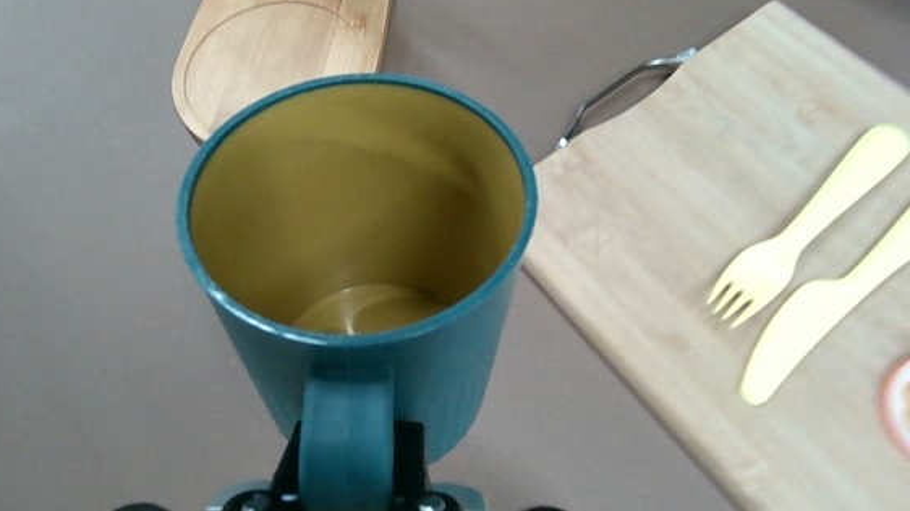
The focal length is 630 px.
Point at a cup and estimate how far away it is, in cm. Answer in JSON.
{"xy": [357, 211], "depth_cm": 19.5}
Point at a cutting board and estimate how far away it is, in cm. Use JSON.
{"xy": [706, 167], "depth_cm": 34.8}
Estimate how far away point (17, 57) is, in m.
0.45
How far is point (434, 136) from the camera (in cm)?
16.8
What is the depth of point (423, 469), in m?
0.14
